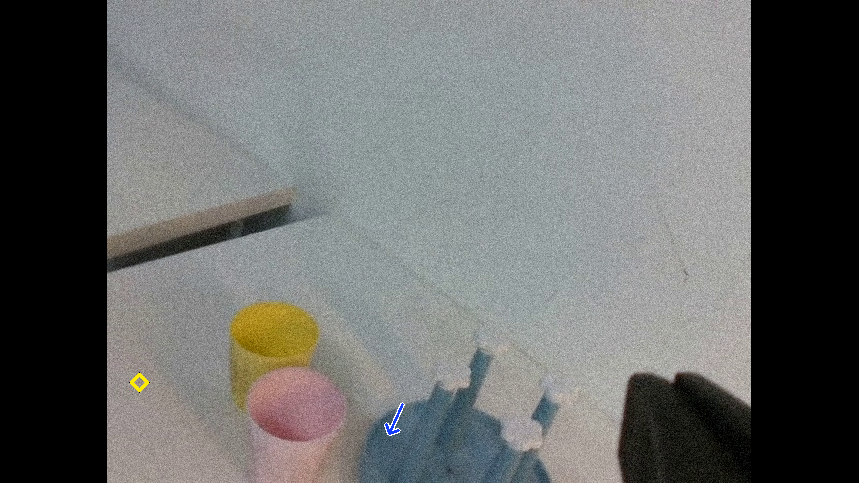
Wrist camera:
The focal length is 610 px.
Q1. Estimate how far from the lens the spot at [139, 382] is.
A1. 551 mm

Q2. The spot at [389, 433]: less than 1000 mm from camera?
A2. Yes

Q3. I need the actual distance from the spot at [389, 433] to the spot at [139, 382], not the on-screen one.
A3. 229 mm

